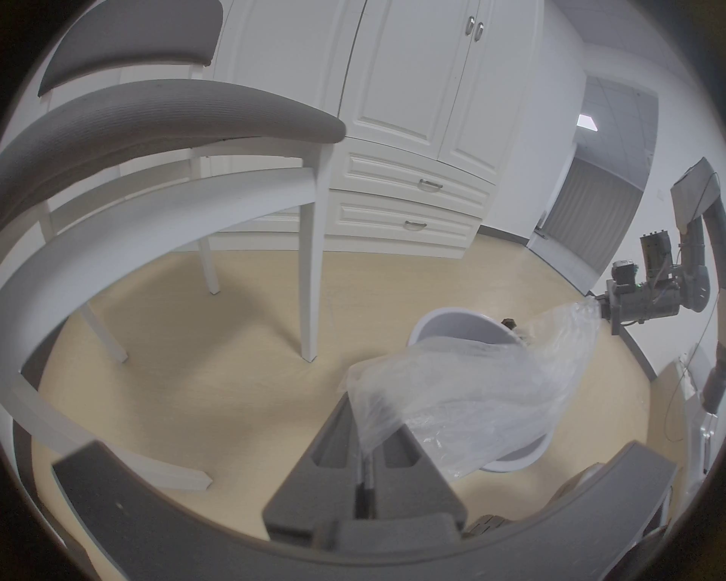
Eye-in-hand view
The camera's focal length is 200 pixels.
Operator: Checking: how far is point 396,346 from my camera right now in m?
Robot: Point 396,346 sits about 0.508 meters away.
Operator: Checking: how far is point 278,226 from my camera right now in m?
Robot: Point 278,226 sits about 0.681 meters away.
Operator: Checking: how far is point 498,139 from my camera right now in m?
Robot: Point 498,139 sits about 0.613 meters away.
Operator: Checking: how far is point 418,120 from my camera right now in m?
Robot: Point 418,120 sits about 0.533 meters away.
